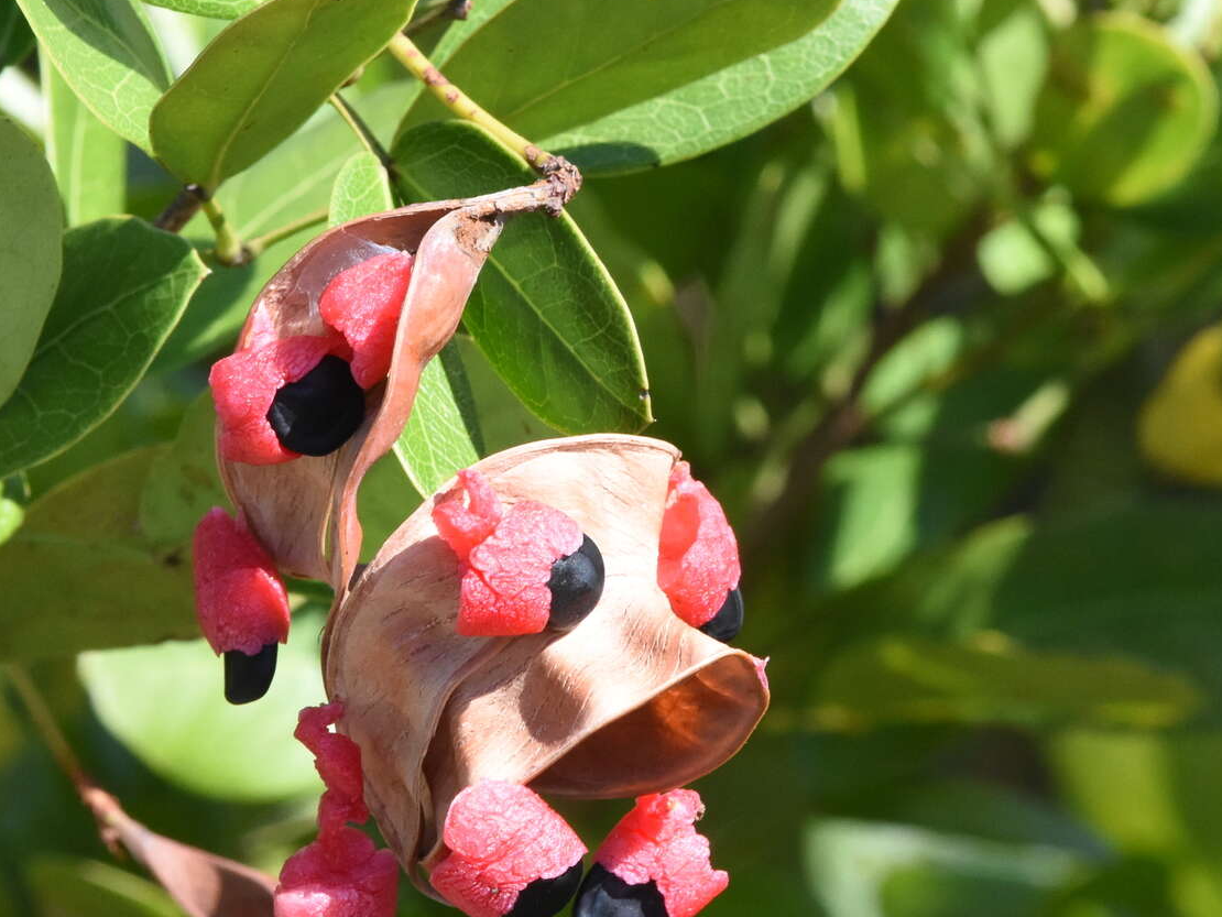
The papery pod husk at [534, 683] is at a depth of 20 cm.
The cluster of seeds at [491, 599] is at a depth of 19 cm.
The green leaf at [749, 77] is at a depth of 24 cm.
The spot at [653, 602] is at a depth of 20 cm.
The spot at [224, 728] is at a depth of 31 cm.
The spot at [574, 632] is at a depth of 20 cm.
